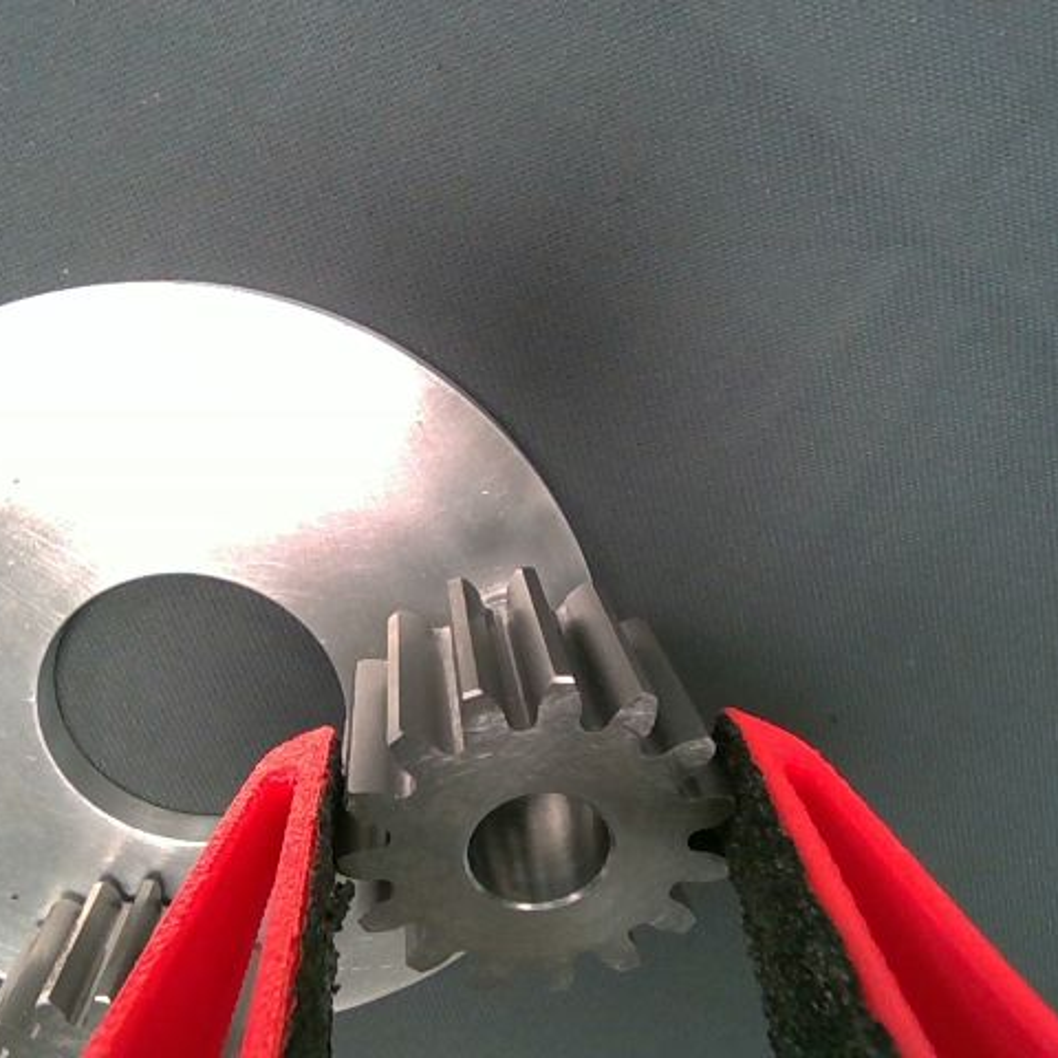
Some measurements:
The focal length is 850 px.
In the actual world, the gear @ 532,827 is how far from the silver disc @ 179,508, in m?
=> 0.070
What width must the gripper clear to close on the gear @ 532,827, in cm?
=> 3.8
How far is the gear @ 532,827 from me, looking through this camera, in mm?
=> 94
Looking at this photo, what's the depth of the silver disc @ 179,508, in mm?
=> 127
